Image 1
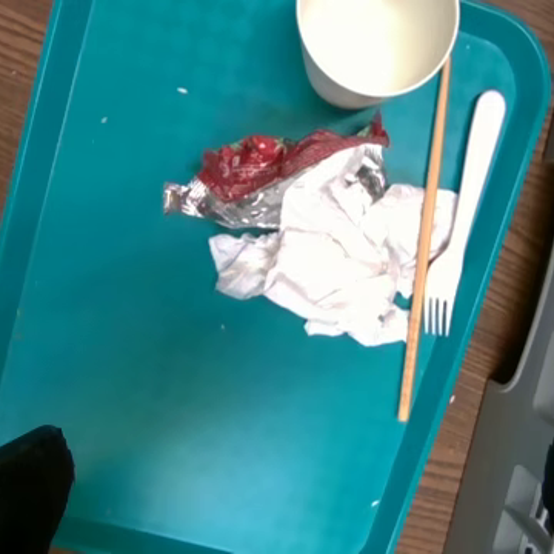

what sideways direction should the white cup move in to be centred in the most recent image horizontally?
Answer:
left
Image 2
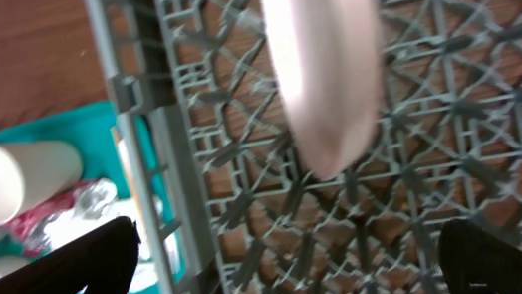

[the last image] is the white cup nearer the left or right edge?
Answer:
left
